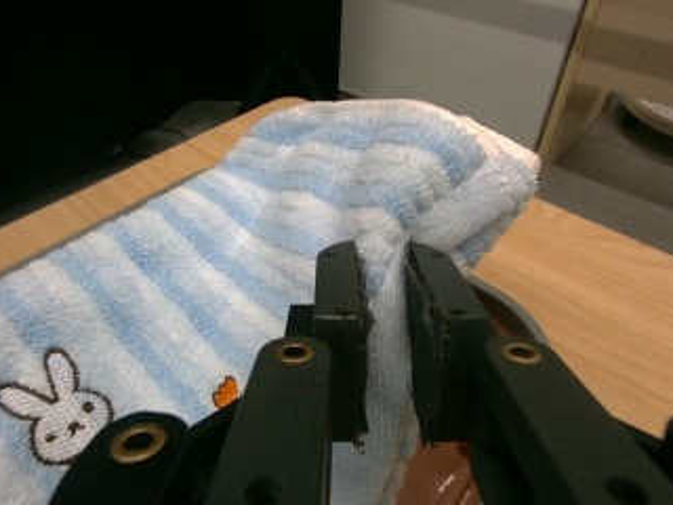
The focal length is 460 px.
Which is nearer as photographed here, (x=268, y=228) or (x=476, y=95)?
(x=268, y=228)

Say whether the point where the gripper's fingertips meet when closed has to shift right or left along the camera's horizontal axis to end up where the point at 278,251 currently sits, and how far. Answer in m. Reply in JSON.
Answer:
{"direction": "left", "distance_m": 0.027}

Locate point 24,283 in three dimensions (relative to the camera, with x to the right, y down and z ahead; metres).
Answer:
(-0.078, 0.008, 0.113)

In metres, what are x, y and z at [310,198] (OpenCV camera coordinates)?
(-0.008, -0.017, 0.145)

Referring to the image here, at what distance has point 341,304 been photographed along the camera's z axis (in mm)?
81

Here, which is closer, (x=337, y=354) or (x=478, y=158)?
(x=337, y=354)

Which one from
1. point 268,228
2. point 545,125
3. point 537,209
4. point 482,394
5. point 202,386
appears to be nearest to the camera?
point 482,394

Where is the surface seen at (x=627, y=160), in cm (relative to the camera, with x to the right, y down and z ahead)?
(92.5, -29.1, 143.5)

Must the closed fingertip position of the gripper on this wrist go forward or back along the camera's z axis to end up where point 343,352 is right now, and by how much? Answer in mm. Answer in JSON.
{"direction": "back", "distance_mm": 35}

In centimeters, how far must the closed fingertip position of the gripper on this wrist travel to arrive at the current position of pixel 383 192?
2.2

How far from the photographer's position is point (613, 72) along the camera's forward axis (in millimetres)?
1092

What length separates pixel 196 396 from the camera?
0.106 metres

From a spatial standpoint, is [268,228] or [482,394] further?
[268,228]

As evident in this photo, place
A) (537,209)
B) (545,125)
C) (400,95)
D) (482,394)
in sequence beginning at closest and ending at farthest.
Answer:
(482,394) → (537,209) → (545,125) → (400,95)

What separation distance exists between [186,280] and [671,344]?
0.276m

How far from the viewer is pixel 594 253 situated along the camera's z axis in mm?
319

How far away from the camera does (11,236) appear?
0.338 meters

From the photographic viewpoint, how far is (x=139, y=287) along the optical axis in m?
0.130

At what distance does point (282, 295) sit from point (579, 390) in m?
0.079

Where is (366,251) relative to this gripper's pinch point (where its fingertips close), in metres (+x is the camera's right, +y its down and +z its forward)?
(-0.003, -0.007, -0.006)

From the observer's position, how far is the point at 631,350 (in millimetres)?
261

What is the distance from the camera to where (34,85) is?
1.096 meters

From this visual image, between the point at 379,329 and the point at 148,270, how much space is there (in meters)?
0.078

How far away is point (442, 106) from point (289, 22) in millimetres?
499

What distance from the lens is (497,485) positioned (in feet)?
0.216

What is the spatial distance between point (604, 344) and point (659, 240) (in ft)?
3.723

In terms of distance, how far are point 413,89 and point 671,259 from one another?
118.0cm
